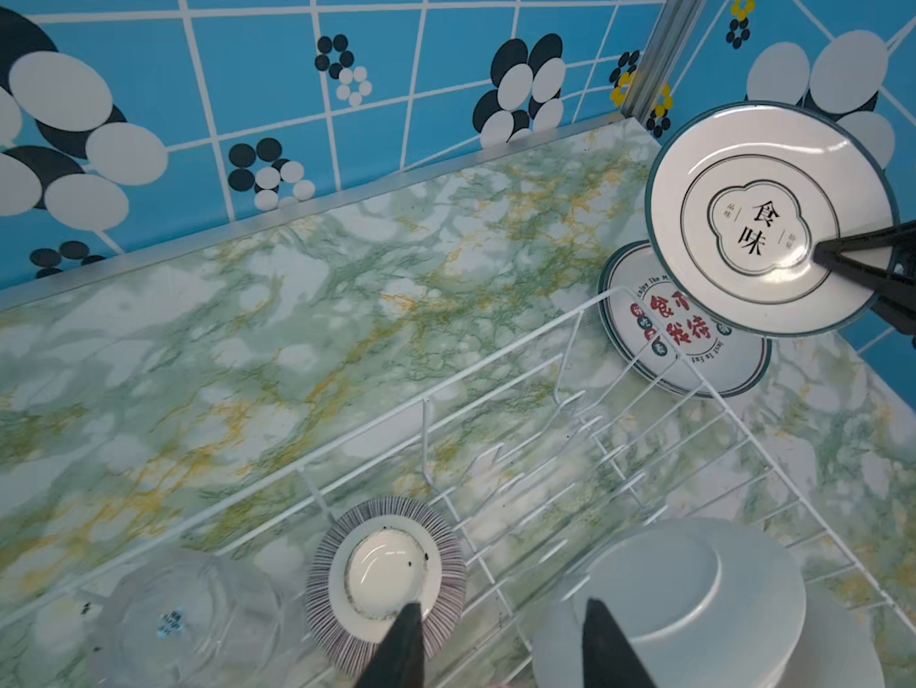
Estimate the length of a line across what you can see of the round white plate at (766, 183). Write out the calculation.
Physical size: about 16.4 cm
Edge pixels: (732, 325), (802, 110)
Apparent size = sqrt((802 - 732)^2 + (325 - 110)^2) = 226 px
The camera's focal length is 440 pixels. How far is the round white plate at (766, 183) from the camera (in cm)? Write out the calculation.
Depth = focal length * physical size / apparent size = 440 * 16.4 / 226 = 31.9 cm
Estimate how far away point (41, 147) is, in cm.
34.9
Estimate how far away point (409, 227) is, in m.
0.508
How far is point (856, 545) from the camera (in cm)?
44.7
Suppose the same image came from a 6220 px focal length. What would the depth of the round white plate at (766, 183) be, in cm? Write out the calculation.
Depth = focal length * physical size / apparent size = 6220 * 16.4 / 226 = 451.4 cm
